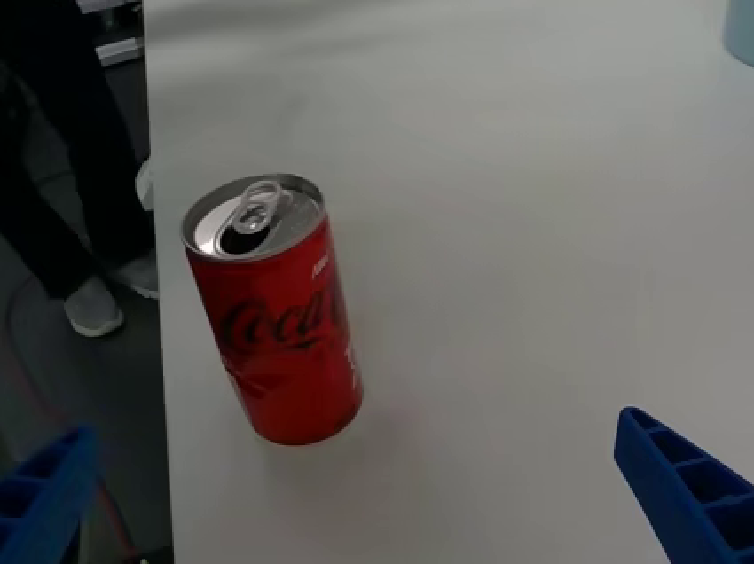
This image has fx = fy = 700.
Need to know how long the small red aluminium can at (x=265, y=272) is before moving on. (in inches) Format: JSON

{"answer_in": 4.3}

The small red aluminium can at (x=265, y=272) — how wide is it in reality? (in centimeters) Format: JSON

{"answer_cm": 4.9}

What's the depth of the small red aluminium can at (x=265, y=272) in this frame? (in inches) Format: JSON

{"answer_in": 9.1}

